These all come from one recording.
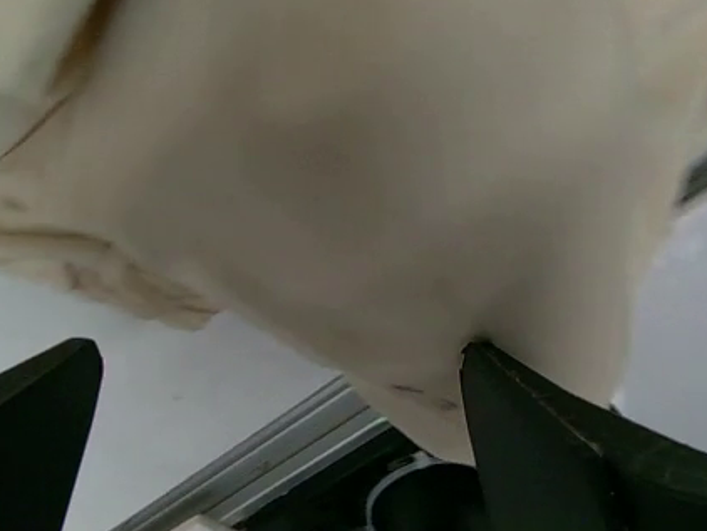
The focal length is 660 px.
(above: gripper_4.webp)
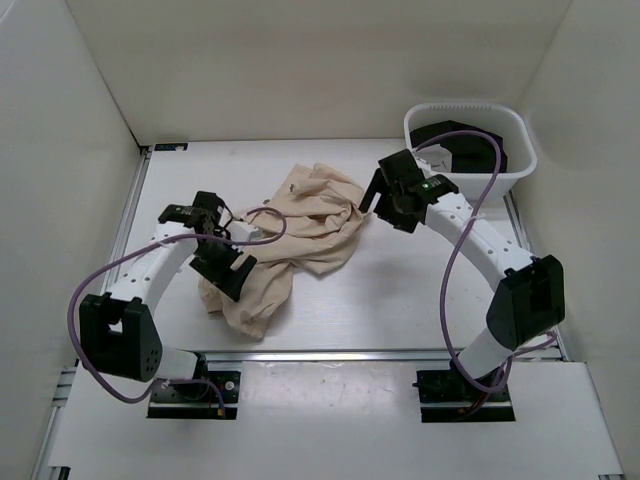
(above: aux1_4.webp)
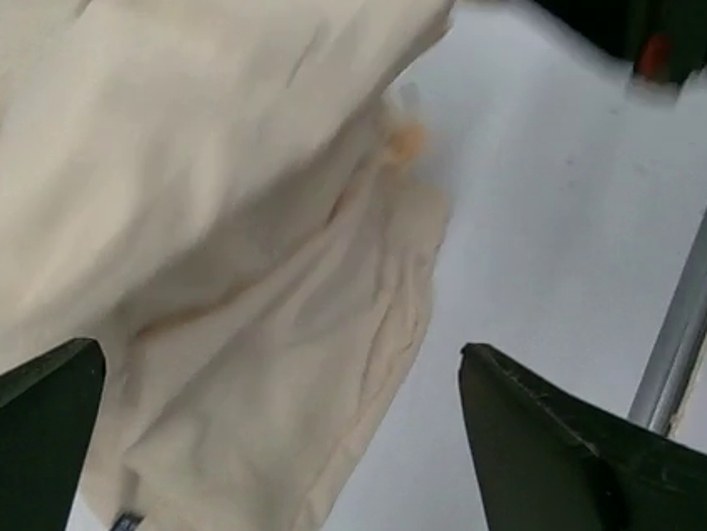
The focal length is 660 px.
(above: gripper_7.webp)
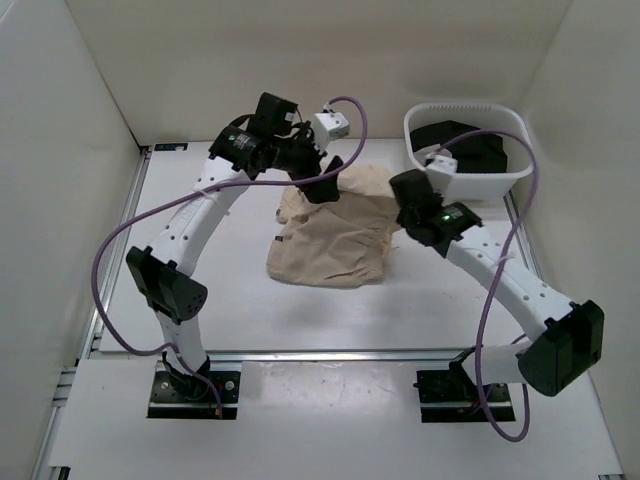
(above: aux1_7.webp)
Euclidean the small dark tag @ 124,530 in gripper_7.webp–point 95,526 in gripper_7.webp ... 19 mm.
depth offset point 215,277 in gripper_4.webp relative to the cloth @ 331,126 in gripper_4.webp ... 26 mm.
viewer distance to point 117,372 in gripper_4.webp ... 269 mm.
